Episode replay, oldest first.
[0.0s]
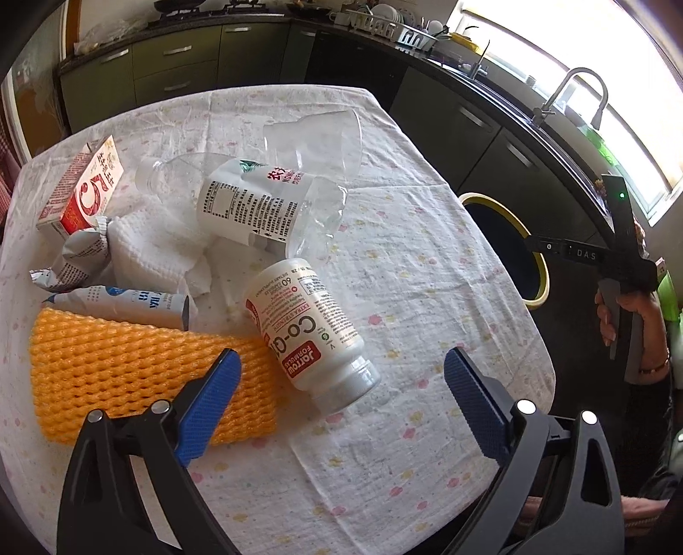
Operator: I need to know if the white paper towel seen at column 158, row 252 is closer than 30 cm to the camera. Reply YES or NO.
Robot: YES
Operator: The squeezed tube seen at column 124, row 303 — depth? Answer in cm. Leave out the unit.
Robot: 11
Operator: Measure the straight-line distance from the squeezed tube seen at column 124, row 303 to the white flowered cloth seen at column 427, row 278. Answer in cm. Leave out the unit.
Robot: 23
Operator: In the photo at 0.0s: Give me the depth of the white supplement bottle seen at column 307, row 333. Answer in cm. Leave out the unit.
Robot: 12
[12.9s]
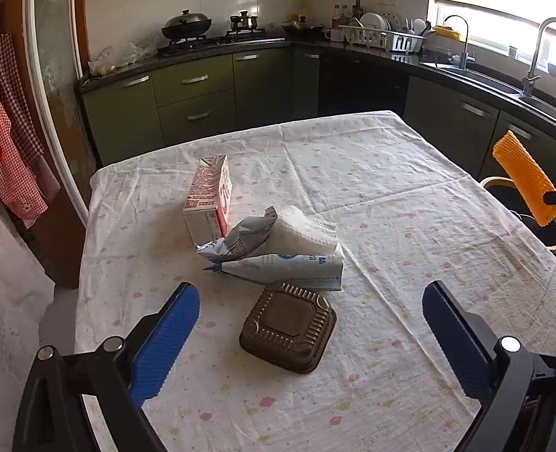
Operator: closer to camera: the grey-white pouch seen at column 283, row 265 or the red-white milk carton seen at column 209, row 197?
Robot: grey-white pouch
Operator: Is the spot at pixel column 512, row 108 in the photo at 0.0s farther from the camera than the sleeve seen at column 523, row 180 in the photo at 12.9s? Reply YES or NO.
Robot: YES
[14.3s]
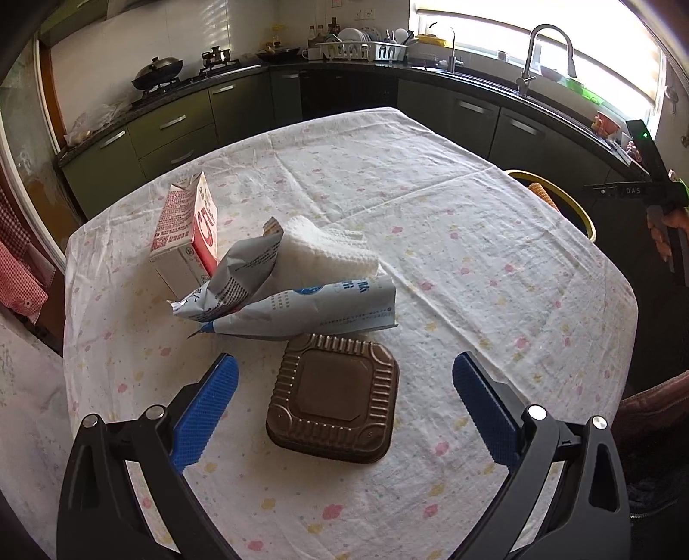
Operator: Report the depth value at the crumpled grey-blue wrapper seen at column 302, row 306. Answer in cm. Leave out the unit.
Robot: 14
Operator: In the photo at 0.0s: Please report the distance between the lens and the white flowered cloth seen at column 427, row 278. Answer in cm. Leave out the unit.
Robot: 22
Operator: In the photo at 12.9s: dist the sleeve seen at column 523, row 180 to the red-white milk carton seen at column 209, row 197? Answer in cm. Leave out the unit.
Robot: 40
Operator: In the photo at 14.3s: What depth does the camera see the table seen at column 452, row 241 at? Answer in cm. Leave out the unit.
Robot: 22
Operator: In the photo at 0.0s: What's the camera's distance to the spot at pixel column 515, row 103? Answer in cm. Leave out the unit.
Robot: 79
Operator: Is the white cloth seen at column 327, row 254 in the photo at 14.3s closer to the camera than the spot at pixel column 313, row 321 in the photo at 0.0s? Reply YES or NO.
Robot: NO
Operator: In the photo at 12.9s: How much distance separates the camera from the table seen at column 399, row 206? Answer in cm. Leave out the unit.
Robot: 34
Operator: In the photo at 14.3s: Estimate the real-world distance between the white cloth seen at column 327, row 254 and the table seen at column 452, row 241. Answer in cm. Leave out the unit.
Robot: 13
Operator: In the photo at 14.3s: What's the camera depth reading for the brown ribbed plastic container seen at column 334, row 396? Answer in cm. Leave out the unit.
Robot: 12
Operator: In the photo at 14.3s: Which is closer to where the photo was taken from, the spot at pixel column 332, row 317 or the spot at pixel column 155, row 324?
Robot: spot at pixel column 332, row 317
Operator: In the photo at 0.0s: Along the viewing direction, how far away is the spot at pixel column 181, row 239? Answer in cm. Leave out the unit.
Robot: 16
